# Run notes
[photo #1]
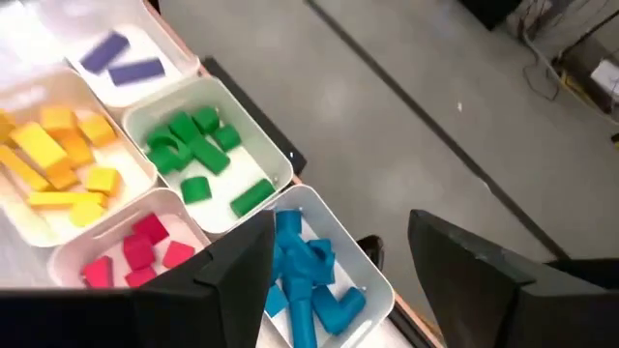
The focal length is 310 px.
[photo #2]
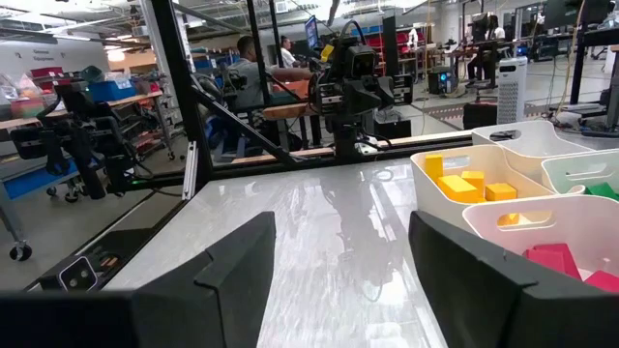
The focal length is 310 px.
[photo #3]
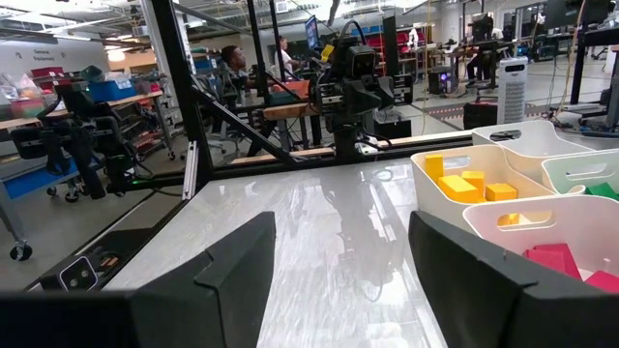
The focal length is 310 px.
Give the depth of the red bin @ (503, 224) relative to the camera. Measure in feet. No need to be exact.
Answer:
approx. 1 foot
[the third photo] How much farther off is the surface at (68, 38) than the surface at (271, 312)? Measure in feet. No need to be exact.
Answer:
approx. 12 feet
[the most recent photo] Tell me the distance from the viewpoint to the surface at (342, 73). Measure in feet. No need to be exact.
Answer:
approx. 2 feet
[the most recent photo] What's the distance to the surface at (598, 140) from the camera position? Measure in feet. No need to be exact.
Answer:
approx. 7 feet
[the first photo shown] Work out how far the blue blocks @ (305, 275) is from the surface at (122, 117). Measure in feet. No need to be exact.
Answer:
approx. 1 foot
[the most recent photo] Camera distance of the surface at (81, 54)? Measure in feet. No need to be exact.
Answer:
approx. 14 feet
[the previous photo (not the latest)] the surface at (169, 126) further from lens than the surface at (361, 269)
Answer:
yes
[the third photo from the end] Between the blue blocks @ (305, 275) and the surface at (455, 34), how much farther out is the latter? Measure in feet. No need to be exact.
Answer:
approx. 6 feet
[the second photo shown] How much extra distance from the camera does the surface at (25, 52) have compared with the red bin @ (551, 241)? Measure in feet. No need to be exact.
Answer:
approx. 11 feet
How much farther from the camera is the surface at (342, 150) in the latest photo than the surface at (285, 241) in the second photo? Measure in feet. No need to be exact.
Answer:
1 foot
